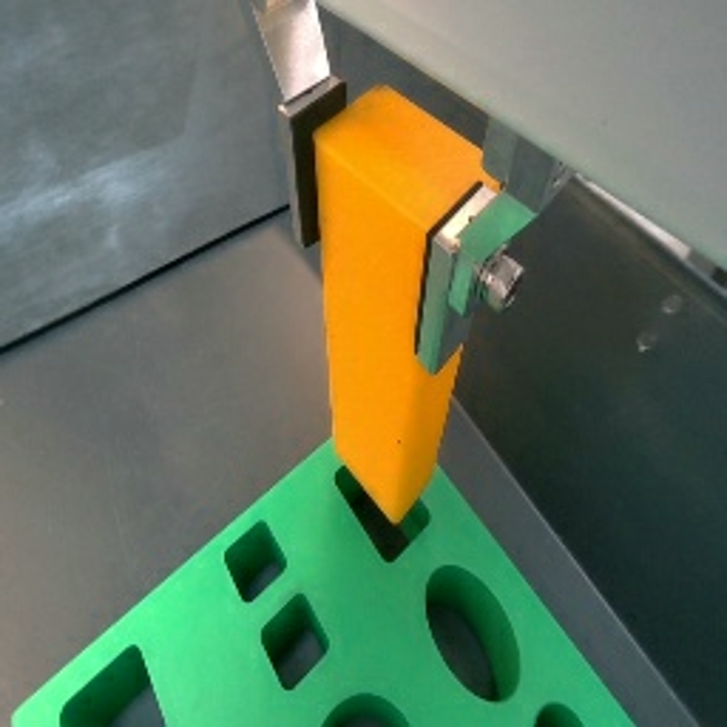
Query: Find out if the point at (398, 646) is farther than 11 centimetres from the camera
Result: yep
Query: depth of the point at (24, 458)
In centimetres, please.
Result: 32.3 centimetres
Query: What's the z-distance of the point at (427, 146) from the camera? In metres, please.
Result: 0.127 metres
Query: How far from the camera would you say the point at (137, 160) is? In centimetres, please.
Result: 40.5 centimetres
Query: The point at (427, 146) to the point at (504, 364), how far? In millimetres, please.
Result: 210 millimetres
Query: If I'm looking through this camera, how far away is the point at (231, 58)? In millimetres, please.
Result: 438 millimetres
